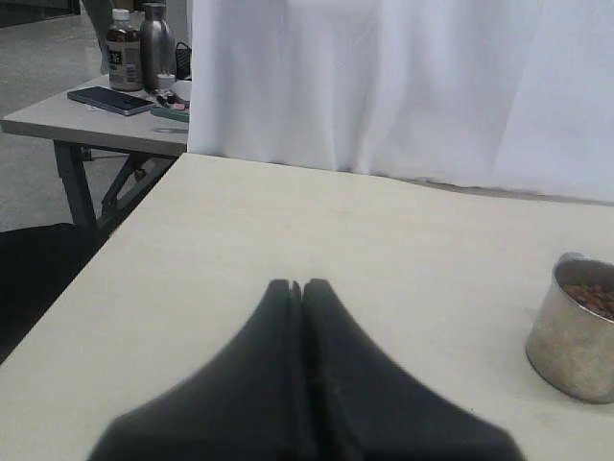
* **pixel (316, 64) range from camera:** 61.5 cm.
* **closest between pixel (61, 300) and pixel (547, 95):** Pixel (61, 300).
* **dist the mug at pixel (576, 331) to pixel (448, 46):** 38.0 cm.
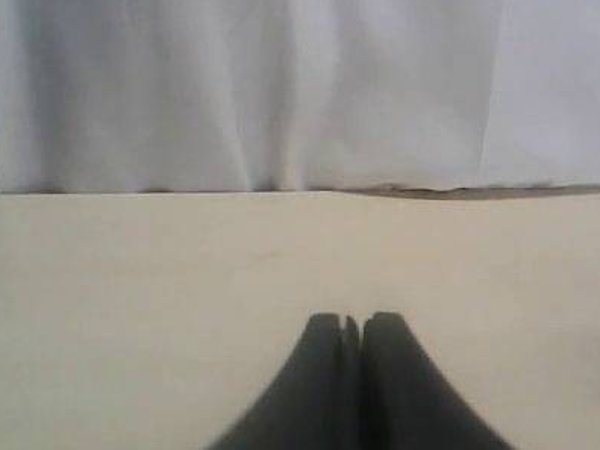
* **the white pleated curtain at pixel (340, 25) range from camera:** 65.2 cm.
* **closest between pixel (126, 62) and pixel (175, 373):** Pixel (175, 373).
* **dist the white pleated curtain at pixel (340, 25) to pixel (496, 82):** 15.3 cm.
